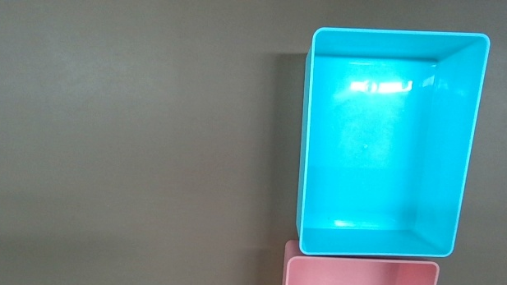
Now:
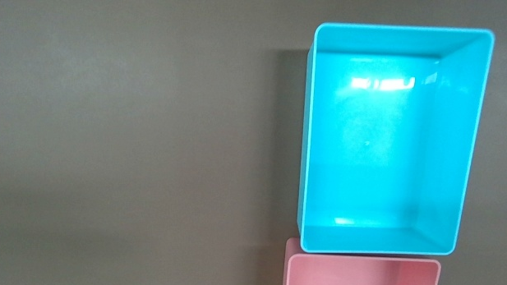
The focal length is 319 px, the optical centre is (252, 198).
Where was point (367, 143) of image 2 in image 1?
[366, 145]
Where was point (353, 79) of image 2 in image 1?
[351, 82]
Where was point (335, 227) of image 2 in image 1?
[334, 230]
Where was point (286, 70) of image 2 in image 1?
[284, 73]
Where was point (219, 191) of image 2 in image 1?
[219, 194]
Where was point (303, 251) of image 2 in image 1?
[302, 253]
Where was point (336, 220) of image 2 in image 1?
[335, 222]
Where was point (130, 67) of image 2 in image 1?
[129, 71]
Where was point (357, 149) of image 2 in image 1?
[356, 152]
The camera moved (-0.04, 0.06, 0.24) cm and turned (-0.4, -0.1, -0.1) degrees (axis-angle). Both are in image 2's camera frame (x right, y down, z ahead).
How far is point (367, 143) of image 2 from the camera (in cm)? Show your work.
In image 1: (366, 145)
Lens distortion: small
With the camera's turn undone = (366, 145) rotated by (0.4, 0.1, 0.1) degrees = (367, 143)
Disparity in x = 367 - 367 = 0 px, too small to triangulate
Estimated depth ~ 54.4 cm
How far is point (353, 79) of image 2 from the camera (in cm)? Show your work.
In image 1: (351, 82)
Lens distortion: small
With the camera's turn undone = (351, 82) rotated by (0.4, 0.1, 0.1) degrees = (352, 80)
Disparity in x = 352 - 353 = -1 px, too small to triangulate
Estimated depth ~ 52.0 cm
